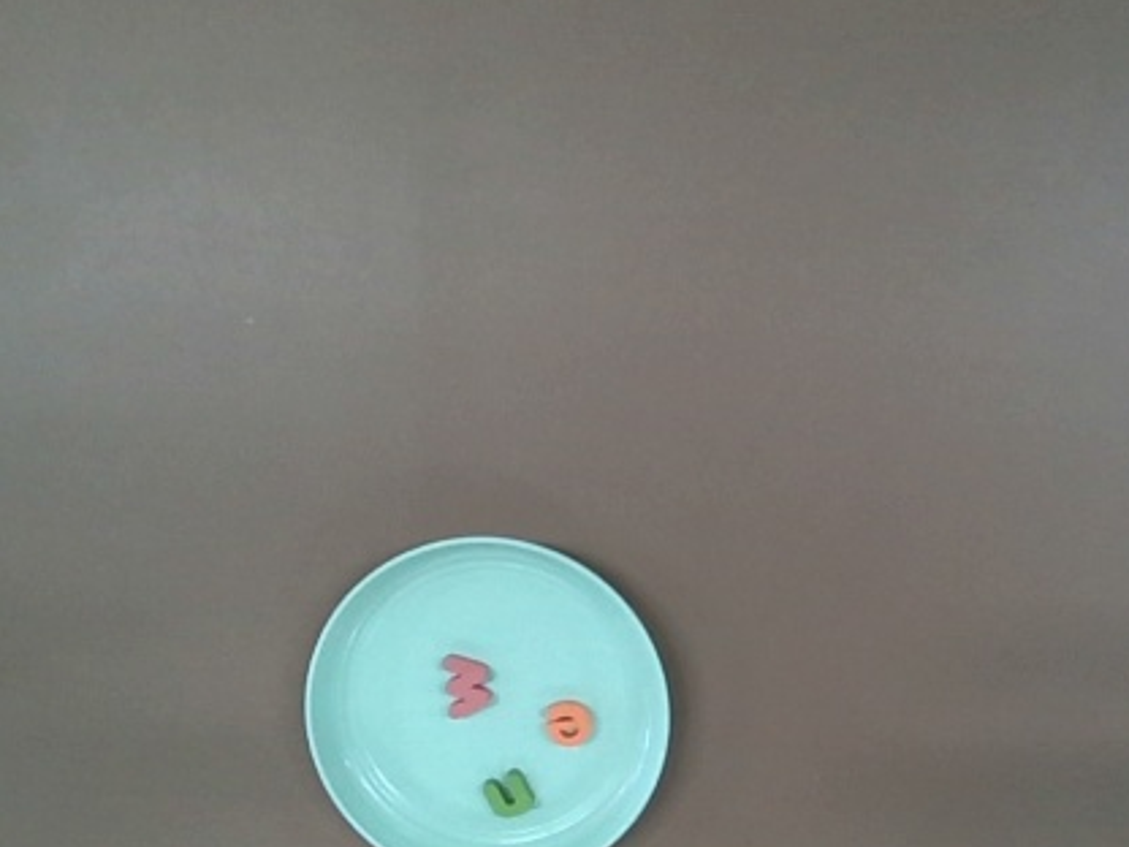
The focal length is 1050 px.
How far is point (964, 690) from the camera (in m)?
0.58
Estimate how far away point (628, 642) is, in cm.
57.1
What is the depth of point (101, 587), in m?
0.59
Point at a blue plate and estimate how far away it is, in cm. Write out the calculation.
Pixel: (408, 761)
Edge pixels: (305, 712), (668, 712)
Span in the image = 668 - 305 = 363 px
True span ≈ 19.9 cm
Depth = focal length · true span / span in the image = 1050 · 19.9 / 363 = 57.6 cm
